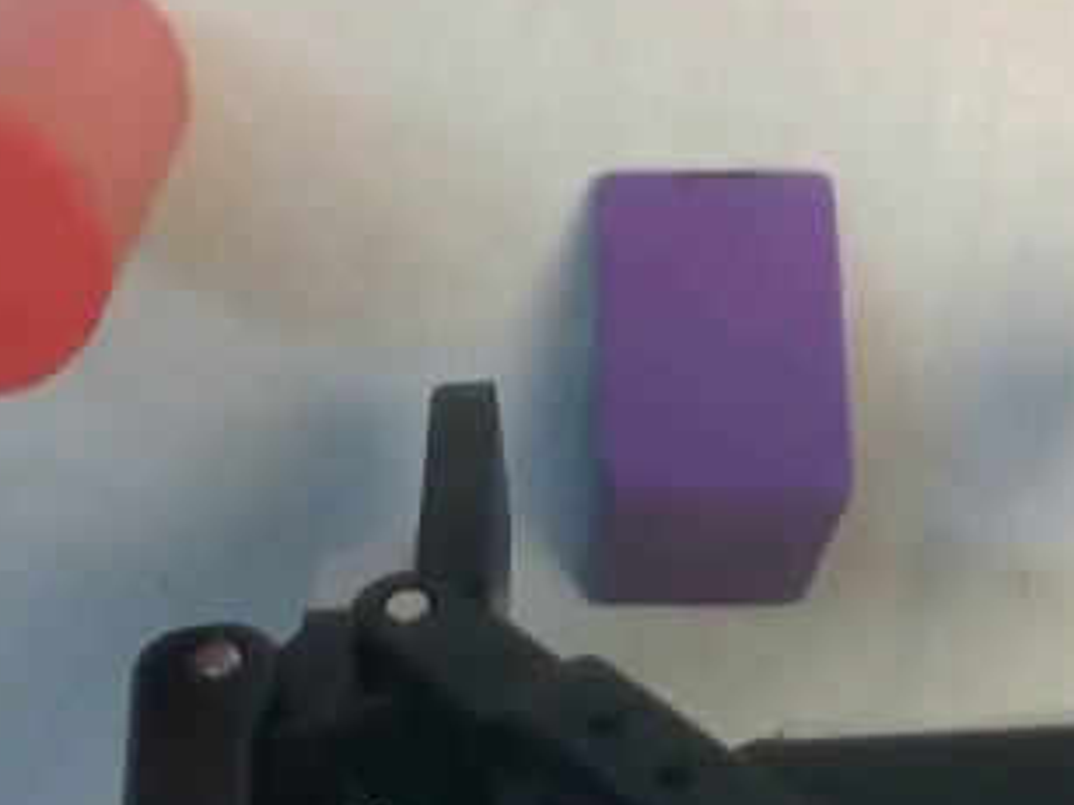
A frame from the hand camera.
Question: Looking at the picture, what's the actual width of the purple block seen at (722, 376)? (in inches) Round it. Write numbers in words.
Answer: one inch

Question: wondering how long the purple block seen at (722, 376) is
(in inches) Round it. Write numbers in words.
Answer: two inches

